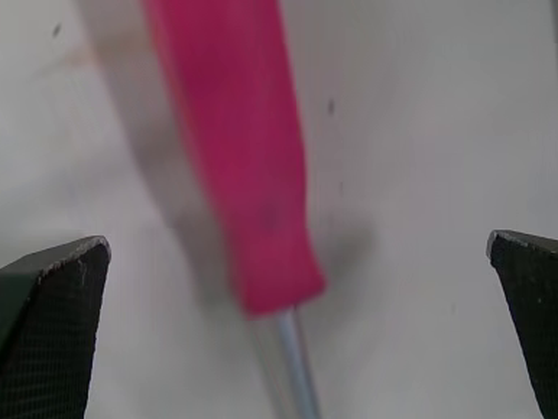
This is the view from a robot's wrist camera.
If you stretched a string from point column 305, row 152 straight to point column 23, row 41, how long would it be? Roughly is fine. Use a full sentence. The estimated distance from point column 23, row 41 to point column 305, row 152 is 2 inches.
camera to the screwdriver at column 214, row 119 distance pls
Roughly is fine. Use a full sentence. In camera coordinates, the screwdriver at column 214, row 119 has a depth of 3 inches.
What's the depth to point column 13, row 59? Roughly is fine. Use a full sentence. Point column 13, row 59 sits 3 inches from the camera.
Report the depth value at point column 23, row 41. Roughly is fine. Use a full sentence. The depth at point column 23, row 41 is 3 inches.
Of point column 116, row 189 and point column 362, row 307, which one is farther from the camera? Use a full sentence. Seen from the camera, of point column 362, row 307 and point column 116, row 189 the further one is point column 362, row 307.
Measure the screwdriver at column 214, row 119 to point column 116, row 189, straight line. Roughly is fine. Use a full sentence. The real-world distance between the screwdriver at column 214, row 119 and point column 116, row 189 is approximately 1 inch.
